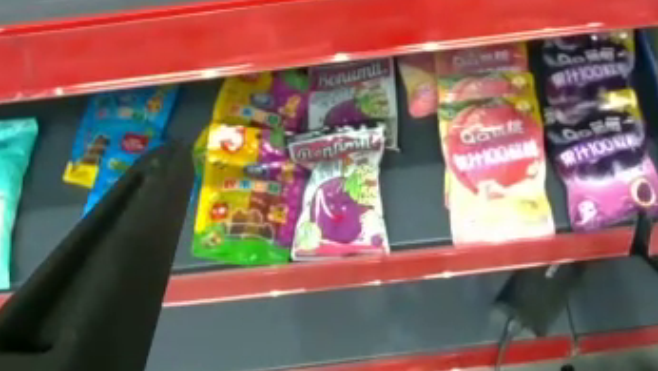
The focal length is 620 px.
| camera depth of the spot at (25, 221) | 811 mm |
| camera depth of the spot at (221, 94) | 778 mm |
| camera depth of the spot at (535, 172) | 669 mm |
